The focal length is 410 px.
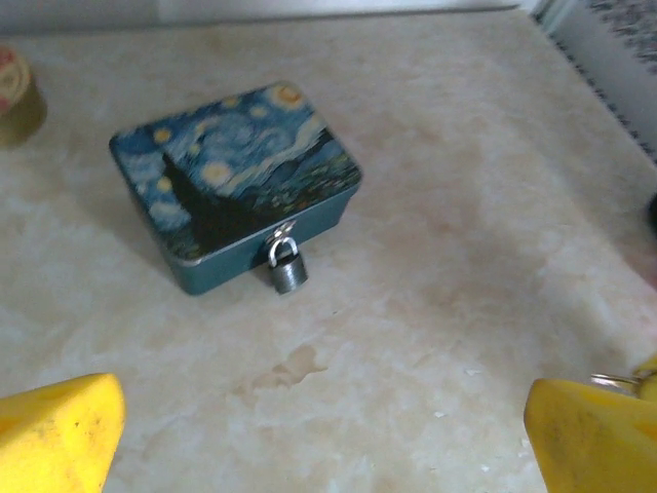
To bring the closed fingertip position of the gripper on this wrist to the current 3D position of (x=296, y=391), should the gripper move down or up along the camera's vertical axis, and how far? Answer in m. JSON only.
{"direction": "down", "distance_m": 0.082}

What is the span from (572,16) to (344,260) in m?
0.67

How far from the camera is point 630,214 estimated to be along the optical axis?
51.6 cm

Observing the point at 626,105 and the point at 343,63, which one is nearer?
the point at 343,63

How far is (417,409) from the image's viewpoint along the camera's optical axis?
0.34 metres

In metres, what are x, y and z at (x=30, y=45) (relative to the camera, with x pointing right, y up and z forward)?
(-0.313, 0.219, 0.429)

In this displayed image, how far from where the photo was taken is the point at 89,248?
0.34 metres

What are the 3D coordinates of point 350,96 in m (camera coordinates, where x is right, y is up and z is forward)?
(0.036, 0.191, 0.500)

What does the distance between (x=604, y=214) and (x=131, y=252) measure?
54.8cm

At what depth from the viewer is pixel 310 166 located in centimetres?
34.1

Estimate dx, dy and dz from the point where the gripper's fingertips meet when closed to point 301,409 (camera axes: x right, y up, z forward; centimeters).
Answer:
(-1.7, -9.4, 23.1)

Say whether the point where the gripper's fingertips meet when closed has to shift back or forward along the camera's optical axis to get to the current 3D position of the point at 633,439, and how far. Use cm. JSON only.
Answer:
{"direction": "back", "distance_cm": 2.9}

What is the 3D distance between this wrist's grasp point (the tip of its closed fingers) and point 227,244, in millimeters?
215

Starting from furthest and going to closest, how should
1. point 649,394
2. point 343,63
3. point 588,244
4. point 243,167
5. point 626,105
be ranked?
point 626,105 > point 343,63 > point 588,244 > point 243,167 > point 649,394

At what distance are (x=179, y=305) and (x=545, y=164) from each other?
18.82 inches

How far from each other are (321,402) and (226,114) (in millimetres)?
255

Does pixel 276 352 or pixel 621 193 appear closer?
pixel 276 352

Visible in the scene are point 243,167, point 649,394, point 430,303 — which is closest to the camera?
point 649,394

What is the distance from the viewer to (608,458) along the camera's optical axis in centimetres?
6.9

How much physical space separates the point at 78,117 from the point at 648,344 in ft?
2.10

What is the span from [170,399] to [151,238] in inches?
5.53

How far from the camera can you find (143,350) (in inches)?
12.54

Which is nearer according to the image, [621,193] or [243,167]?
[243,167]

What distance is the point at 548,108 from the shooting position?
0.58 meters

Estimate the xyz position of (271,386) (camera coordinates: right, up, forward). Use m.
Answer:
(-0.041, -0.111, 0.327)

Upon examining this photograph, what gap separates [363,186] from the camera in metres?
0.44

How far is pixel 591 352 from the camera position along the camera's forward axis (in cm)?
40.9
